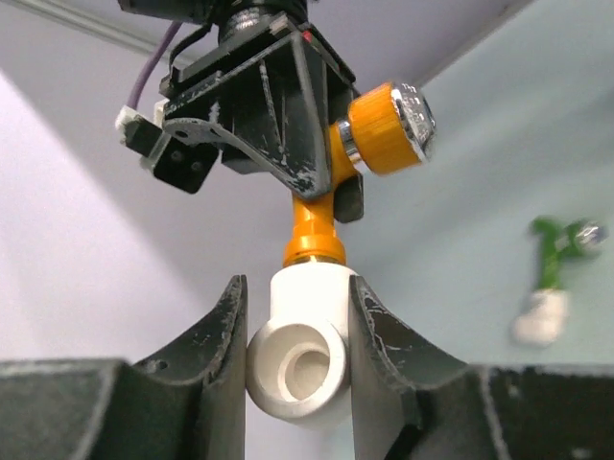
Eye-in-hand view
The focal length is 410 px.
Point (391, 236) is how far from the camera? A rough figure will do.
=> Along the camera's viewing axis, point (391, 236) is 80 cm out.
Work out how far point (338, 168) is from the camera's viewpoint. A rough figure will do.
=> Along the camera's viewing axis, point (338, 168) is 19 cm out.
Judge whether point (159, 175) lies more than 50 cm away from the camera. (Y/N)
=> N
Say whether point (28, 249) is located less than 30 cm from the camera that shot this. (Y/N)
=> N
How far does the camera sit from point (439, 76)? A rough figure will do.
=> Relative to the camera, point (439, 76) sits at a depth of 77 cm.
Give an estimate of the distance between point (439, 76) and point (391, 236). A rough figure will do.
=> Point (439, 76) and point (391, 236) are 32 cm apart.
